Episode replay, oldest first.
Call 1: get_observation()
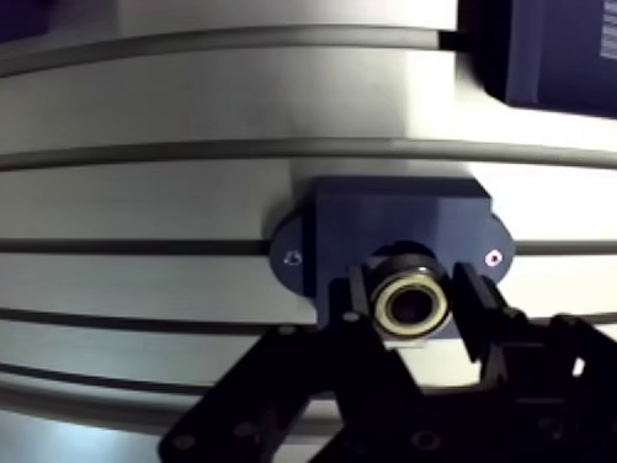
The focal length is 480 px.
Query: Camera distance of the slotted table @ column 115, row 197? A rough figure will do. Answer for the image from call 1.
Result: 221 mm
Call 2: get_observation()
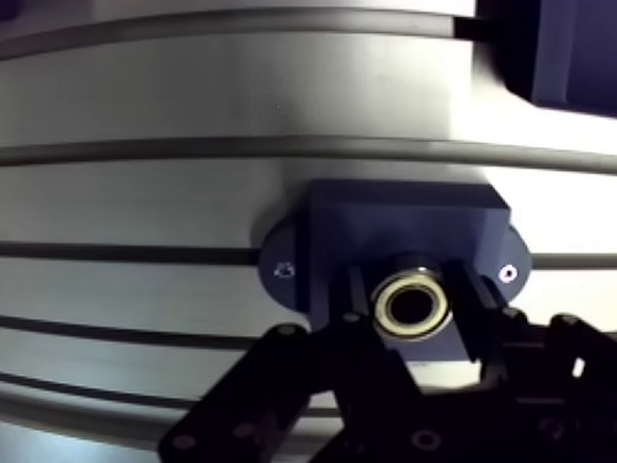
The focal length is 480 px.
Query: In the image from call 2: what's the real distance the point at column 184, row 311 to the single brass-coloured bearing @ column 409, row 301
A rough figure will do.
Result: 110 mm
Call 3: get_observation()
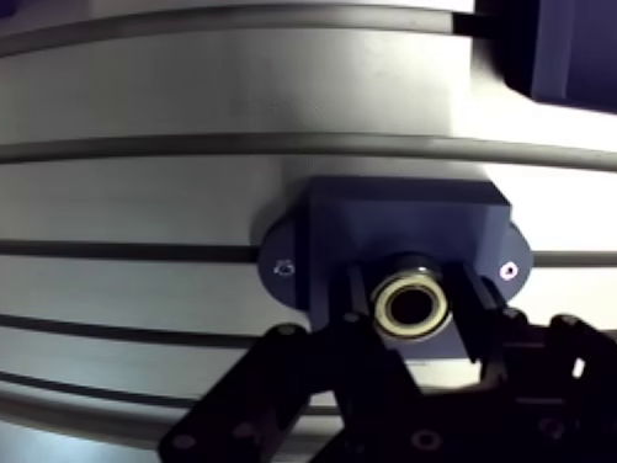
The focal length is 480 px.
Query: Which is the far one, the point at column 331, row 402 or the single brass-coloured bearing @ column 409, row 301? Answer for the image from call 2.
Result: the point at column 331, row 402
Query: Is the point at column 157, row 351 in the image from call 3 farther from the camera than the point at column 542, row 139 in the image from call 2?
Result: yes
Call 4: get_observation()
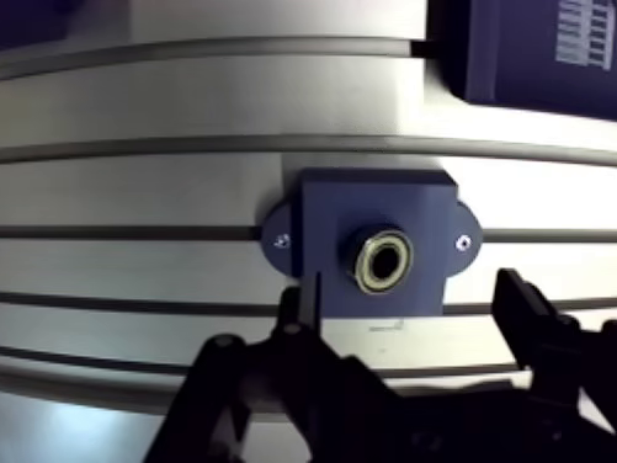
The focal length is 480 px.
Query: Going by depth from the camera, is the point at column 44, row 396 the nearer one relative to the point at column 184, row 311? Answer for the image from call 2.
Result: no
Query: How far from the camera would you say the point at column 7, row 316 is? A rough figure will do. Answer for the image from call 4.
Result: 288 mm
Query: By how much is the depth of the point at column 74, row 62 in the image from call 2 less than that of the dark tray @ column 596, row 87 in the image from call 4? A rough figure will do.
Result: 42 mm
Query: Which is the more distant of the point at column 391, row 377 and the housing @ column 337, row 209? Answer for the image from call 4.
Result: the point at column 391, row 377
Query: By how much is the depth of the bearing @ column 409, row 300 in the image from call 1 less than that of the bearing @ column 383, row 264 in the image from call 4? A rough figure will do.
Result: 53 mm
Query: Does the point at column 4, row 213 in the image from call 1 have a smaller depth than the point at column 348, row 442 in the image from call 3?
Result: no
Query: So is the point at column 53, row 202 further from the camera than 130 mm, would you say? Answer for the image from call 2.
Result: yes
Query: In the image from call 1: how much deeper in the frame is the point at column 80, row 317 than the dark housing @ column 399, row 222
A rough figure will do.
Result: 67 mm
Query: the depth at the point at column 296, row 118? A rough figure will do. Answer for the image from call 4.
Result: 232 mm
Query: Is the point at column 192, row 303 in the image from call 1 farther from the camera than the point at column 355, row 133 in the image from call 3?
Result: yes
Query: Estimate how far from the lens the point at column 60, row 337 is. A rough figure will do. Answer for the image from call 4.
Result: 293 mm
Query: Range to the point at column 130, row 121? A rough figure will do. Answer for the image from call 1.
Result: 204 mm
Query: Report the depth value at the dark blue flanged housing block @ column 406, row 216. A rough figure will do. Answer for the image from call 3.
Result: 167 mm
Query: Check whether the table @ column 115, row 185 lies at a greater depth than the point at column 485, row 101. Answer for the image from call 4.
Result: yes
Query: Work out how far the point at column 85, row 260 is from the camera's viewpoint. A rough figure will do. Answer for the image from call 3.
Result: 212 mm
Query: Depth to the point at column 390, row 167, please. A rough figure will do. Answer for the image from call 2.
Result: 185 mm
